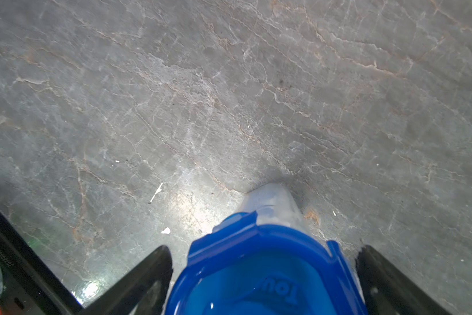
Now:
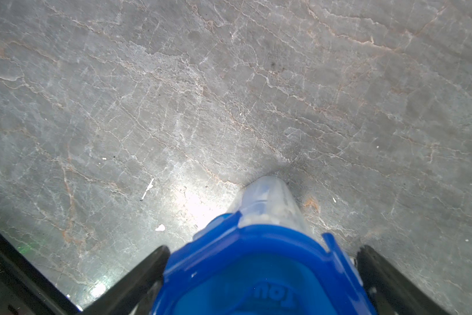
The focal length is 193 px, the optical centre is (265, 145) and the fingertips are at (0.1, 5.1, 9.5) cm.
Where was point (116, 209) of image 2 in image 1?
[125, 210]
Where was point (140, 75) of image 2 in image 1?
[157, 85]
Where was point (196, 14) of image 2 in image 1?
[212, 32]
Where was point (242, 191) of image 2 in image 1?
[248, 197]
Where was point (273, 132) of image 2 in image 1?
[278, 145]
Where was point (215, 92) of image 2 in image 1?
[225, 104]
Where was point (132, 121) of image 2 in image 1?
[146, 128]
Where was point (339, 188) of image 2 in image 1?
[339, 202]
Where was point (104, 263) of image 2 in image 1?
[109, 262]
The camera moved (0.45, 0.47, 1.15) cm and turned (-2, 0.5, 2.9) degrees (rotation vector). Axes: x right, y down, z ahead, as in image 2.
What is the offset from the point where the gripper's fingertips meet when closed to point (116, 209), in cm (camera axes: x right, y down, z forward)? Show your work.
Same point in image 1: (125, 210)
Lens distortion: small
With the camera's turn undone = (125, 210) rotated by (2, -0.5, -2.9) degrees = (127, 210)
Disparity in x = 127 − 116 = 11 px
Pixels from centre = 127 − 265 = -138 px
Depth = (focal length × move right − pixels from centre × move ahead) / disparity = (193 × 0.45 − (-138) × 1.15) / 11 = (86.85 − (-158.7)) / 11 = 245.55 / 11 = 22.3 cm
Right of the camera ≈ -17.2 cm
Down from the camera ≈ 6.9 cm
Offset = (right, down, depth) − fingertips = (-17.2, 6.9, 22.3) − (0.1, 5.1, 9.5) = (-17.3, 1.8, 12.8) cm
Between the fingers? no
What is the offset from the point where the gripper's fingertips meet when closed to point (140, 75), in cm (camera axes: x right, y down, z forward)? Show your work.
Same point in image 1: (157, 85)
Lens distortion: small
With the camera's turn undone = (157, 85) rotated by (2, -0.5, -2.9) degrees = (150, 83)
Disparity in x = 150 − 140 = 10 px
Pixels from centre = 150 − 265 = -115 px
Depth = (focal length × move right − pixels from centre × move ahead) / disparity = (193 × 0.45 − (-115) × 1.15) / 10 = (86.85 − (-132.25)) / 10 = 219.1 / 10 = 21.9 cm
Right of the camera ≈ -14.2 cm
Down from the camera ≈ -7.3 cm
Offset = (right, down, depth) − fingertips = (-14.2, -7.3, 21.9) − (0.1, 5.1, 9.5) = (-14.3, -12.4, 12.4) cm
Between the fingers? no
